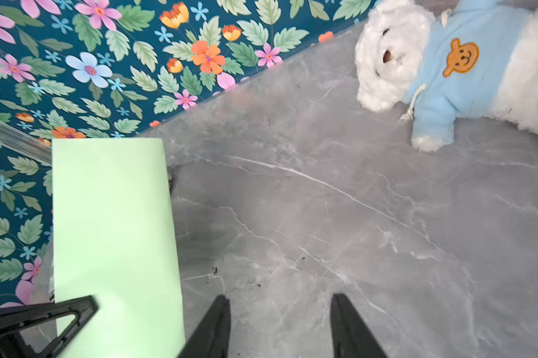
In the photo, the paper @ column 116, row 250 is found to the left of the gripper.
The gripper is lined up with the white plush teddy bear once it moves 213 millimetres right and 46 millimetres up.
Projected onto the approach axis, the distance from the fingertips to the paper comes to 114 millimetres.
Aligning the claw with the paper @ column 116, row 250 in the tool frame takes 143 millimetres left and 87 millimetres down.
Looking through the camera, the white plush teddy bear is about 295 millimetres away.
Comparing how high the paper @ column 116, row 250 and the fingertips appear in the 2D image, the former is higher.
